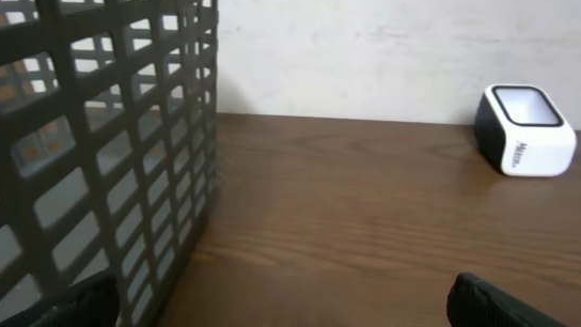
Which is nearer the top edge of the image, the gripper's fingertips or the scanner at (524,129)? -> the scanner at (524,129)
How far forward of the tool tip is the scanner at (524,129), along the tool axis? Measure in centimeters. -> 33 cm
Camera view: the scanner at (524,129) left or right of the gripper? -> right
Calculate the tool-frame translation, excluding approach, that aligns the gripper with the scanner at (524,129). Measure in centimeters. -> right 30 cm, down 7 cm
